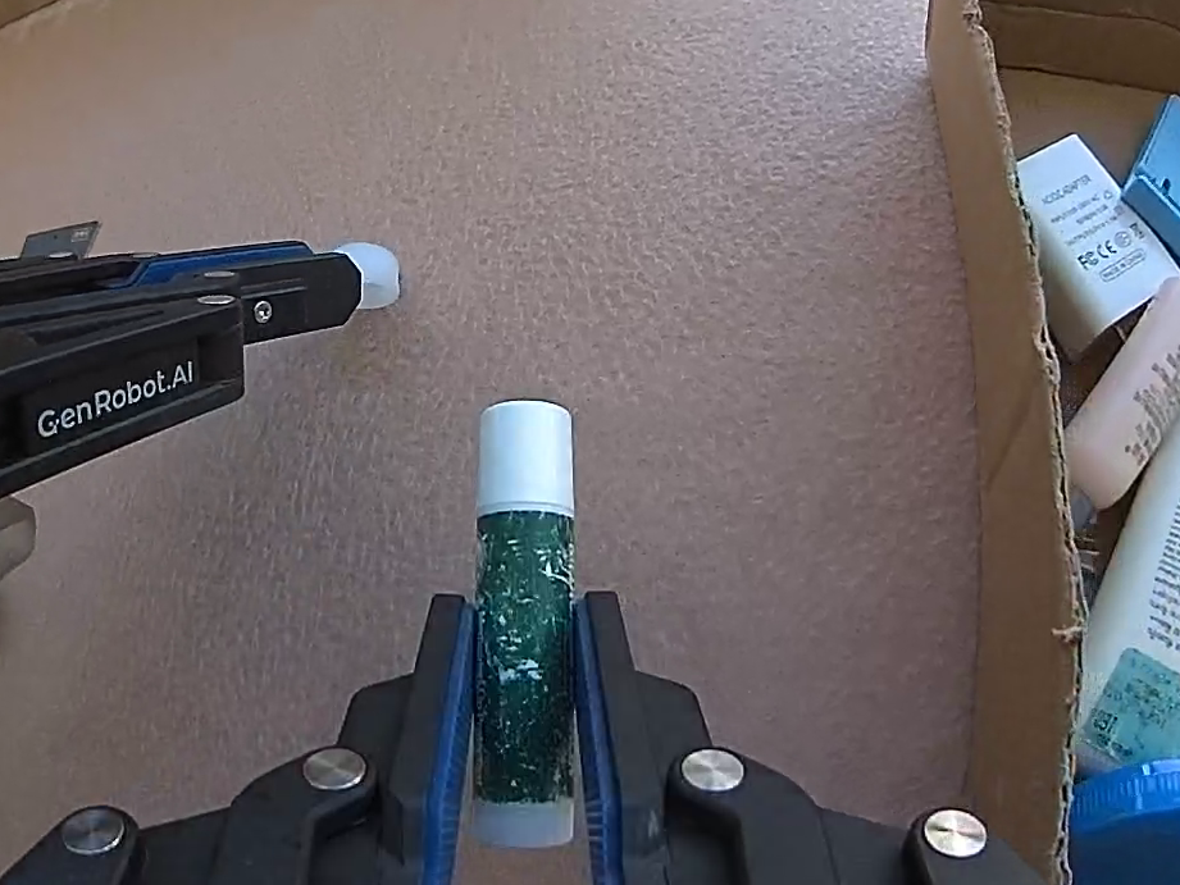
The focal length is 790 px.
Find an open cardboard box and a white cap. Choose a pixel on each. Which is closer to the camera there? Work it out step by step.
Open cardboard box: at (980, 243), depth ≈ 15.8 cm
White cap: at (527, 460), depth ≈ 12.5 cm
Depths: 12.5 < 15.8
Closer: white cap
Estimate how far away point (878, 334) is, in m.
0.185
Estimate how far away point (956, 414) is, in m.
0.170
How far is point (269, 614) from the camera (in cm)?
19.7
